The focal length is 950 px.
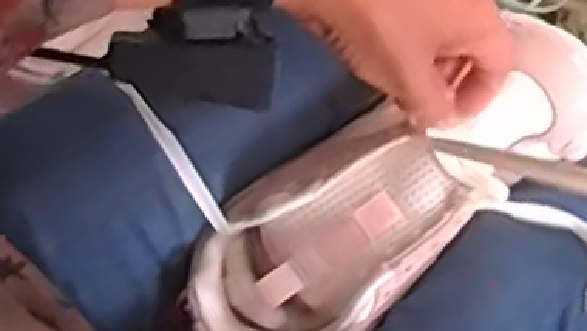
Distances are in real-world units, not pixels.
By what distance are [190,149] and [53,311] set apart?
0.104 meters

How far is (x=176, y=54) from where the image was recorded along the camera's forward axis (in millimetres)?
375

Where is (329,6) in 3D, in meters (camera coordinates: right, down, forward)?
(0.014, -0.062, 0.369)

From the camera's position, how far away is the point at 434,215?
484 millimetres

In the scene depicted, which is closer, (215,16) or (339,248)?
(215,16)

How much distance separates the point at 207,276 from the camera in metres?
0.502

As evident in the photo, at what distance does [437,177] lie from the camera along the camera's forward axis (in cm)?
48.7

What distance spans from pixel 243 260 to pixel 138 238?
0.064 metres

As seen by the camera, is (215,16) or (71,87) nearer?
(215,16)

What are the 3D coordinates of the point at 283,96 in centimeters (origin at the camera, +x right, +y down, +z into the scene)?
(-0.5, -3.4, 47.3)

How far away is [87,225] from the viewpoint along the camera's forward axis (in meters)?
0.473

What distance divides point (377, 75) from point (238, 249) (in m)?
0.166

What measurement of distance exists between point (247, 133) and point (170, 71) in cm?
10.2

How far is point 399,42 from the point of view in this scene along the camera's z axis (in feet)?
1.247

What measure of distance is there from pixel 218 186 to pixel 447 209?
116 millimetres

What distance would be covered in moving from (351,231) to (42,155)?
6.33 inches

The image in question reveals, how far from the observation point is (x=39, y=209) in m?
0.472

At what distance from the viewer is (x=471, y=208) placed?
482mm

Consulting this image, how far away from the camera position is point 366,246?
48.4cm

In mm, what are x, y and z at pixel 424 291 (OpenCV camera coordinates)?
(67, 64, 498)

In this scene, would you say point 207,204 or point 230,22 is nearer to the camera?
point 230,22
